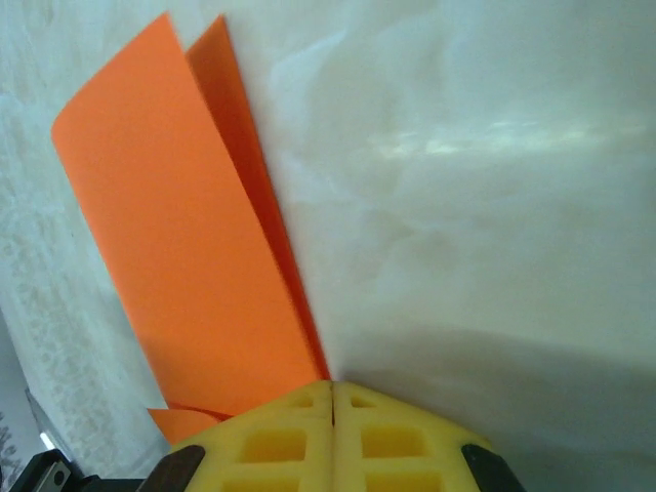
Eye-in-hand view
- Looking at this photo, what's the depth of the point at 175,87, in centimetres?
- Approximately 9.3 cm.
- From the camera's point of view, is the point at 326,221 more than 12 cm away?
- nope
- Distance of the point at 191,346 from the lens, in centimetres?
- The camera is 12.8 cm from the point at 191,346.
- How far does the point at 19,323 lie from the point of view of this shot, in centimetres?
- Around 45.1 cm.
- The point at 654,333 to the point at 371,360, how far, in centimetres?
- 4.9 cm or so.
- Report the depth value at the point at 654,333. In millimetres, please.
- Looks like 50 mm.
